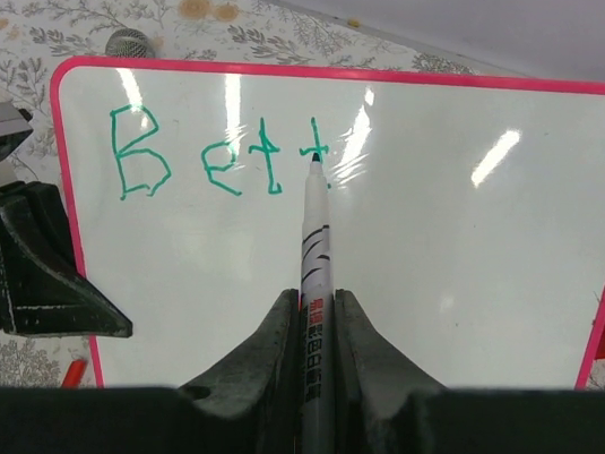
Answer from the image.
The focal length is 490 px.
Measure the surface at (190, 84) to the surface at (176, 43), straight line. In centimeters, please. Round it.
33
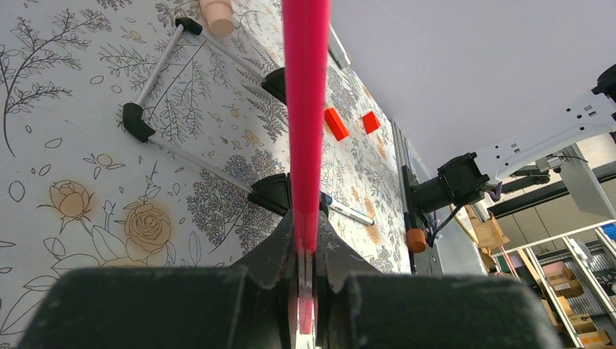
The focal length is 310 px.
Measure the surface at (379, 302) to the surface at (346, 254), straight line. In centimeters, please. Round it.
6
